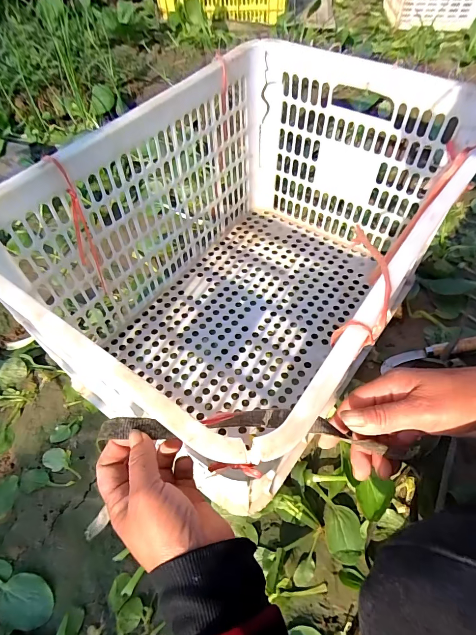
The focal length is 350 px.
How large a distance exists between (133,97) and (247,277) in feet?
2.454

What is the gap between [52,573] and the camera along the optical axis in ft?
1.358

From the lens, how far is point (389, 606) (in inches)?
5.87

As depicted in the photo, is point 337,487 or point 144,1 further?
point 144,1

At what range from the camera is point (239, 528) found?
1.495ft

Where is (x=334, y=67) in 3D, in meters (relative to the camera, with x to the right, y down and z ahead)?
(0.154, -0.385, 0.621)

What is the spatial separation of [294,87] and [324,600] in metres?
0.792

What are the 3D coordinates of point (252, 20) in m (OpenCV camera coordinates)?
(0.066, -1.294, 1.781)

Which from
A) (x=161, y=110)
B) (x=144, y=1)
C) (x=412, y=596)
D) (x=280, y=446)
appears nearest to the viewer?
(x=412, y=596)

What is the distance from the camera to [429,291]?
0.707m

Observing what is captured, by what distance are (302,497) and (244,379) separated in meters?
0.207

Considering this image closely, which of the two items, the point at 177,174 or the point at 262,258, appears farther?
the point at 262,258

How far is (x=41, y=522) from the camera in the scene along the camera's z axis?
1.508 ft

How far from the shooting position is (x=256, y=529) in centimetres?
45.1

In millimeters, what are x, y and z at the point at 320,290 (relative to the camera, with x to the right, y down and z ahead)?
(165, -46, 708)

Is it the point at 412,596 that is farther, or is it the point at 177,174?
the point at 177,174

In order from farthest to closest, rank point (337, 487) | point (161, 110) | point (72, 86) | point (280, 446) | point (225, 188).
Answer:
point (72, 86)
point (225, 188)
point (161, 110)
point (337, 487)
point (280, 446)

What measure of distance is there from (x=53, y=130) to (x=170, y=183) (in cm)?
72.1

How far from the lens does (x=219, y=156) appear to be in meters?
0.687

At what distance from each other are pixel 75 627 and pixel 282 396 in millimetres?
418

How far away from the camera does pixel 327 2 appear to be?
6.678ft

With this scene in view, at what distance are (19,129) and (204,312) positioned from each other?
0.895m

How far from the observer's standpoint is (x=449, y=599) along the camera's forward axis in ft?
0.438
